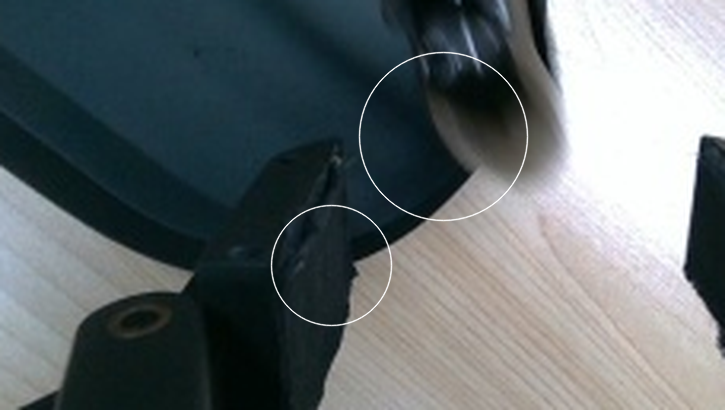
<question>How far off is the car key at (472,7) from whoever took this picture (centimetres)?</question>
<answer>8.4 cm.</answer>
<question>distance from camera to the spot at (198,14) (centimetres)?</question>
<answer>21.2 cm.</answer>
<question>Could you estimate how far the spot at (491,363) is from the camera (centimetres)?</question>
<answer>22.2 cm.</answer>
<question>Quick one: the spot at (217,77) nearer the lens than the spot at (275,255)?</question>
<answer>No.</answer>
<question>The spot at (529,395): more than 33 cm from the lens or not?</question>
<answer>No.</answer>
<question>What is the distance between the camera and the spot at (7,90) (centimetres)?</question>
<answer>21.8 cm.</answer>
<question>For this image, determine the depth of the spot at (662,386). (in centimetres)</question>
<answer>22.0 cm.</answer>
